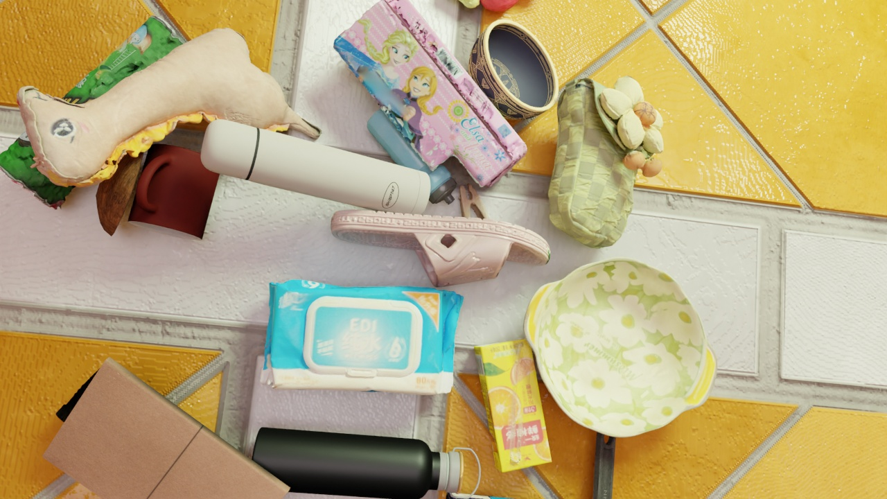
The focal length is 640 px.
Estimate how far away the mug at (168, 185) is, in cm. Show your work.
Edges: (185, 148), (166, 228)
Real size ≈ 8.4 cm
Apparent size = √((185 − 166)² + (228 − 148)²) = 82 px
Distance from the camera = focal length × real size / apparent size = 640 × 8.4 / 82 = 65.6 cm
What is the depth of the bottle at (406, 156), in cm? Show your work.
Edges: (372, 114), (453, 201)
Real size ≈ 13.4 cm
Apparent size = √((453 − 372)² + (201 − 114)²) = 119 px
Distance from the camera = focal length × real size / apparent size = 640 × 13.4 / 119 = 72.1 cm
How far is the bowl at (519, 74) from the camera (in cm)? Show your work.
Edges: (482, 31), (547, 110)
Real size ≈ 11.6 cm
Apparent size = √((547 − 482)² + (110 − 31)²) = 102 px
Distance from the camera = focal length × real size / apparent size = 640 × 11.6 / 102 = 72.8 cm
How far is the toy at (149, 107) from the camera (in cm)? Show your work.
Edges: (26, 134), (278, 82)
Real size ≈ 24.9 cm
Apparent size = √((278 − 26)² + (134 − 82)²) = 257 px
Distance from the camera = focal length × real size / apparent size = 640 × 24.9 / 257 = 62.0 cm
